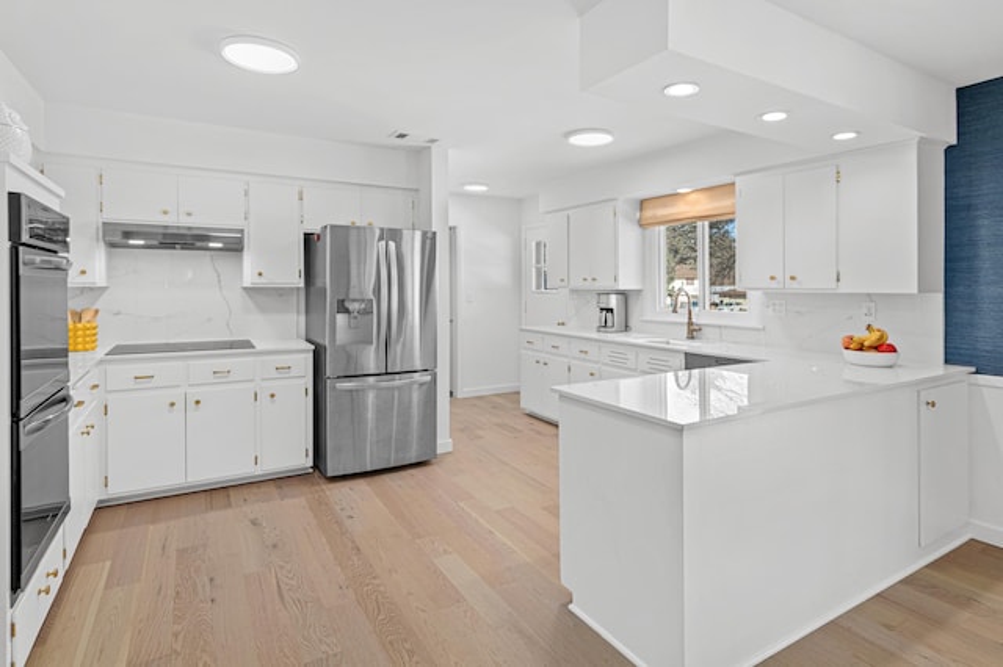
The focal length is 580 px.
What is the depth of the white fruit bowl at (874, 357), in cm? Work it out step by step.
Edge pixels: (843, 357), (898, 360)
Actual span ~ 28.8 cm
Span in the image = sqrt((898 - 843)**2 + (360 - 357)**2) = 55 px
Distance = focal length * actual span / span in the image = 580 * 28.8 / 55 = 303.7 cm
